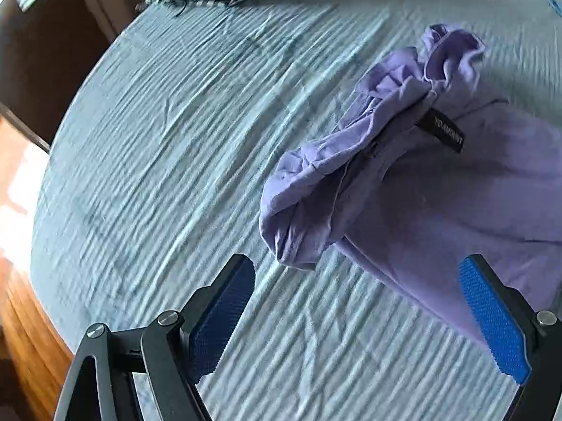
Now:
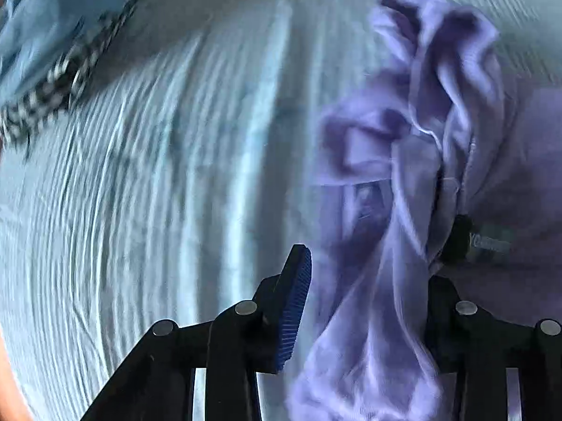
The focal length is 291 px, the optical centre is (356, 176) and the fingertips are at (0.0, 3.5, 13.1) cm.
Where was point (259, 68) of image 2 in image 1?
[355, 36]
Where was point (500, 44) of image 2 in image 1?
[508, 85]
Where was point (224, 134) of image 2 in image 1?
[319, 57]
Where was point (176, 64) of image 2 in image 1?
[310, 14]
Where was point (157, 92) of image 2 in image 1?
[292, 23]
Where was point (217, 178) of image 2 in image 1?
[305, 73]
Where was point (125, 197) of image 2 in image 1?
[247, 61]
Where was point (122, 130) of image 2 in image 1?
[261, 31]
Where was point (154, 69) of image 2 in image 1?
[295, 10]
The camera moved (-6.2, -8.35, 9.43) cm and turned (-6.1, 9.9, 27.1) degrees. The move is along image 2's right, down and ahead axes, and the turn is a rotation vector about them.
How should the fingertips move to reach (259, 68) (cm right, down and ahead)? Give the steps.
Match in image 1: (355, 36)
Lens distortion: too large to triangulate
Estimated depth ~ 16.9 cm
Right of the camera ~ -6.2 cm
Down from the camera ~ -6.9 cm
Offset = (right, down, depth) - fingertips = (-6.2, -6.9, 16.9) - (0.0, 3.5, 13.1) = (-6.2, -10.4, 3.8) cm
Would the fingertips close on that exact spot? no
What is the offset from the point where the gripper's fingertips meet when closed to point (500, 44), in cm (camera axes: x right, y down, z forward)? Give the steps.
Match in image 1: (508, 85)
Lens distortion: significant, but it mostly cancels in the depth
Corrected for the turn = (508, 85) rotated by (6.1, -9.9, -27.1) degrees = (393, 9)
Disparity in x = 393 - 500 = -107 px
Pixels from centre = 393 - 356 = 37 px
Depth = (focal length * move right - pixels from centre * move ahead) / disparity = (291 * (-6.2) - 37 * 9.43) / (-107) = (-1804.2 - 348.91) / (-107) = -2153.11 / (-107) = 20.1 cm
Right of the camera ~ 11.9 cm
Down from the camera ~ -10.9 cm
Offset = (right, down, depth) - fingertips = (11.9, -10.9, 20.1) - (0.0, 3.5, 13.1) = (11.9, -14.4, 7.0) cm
Would the fingertips close on that exact spot? no
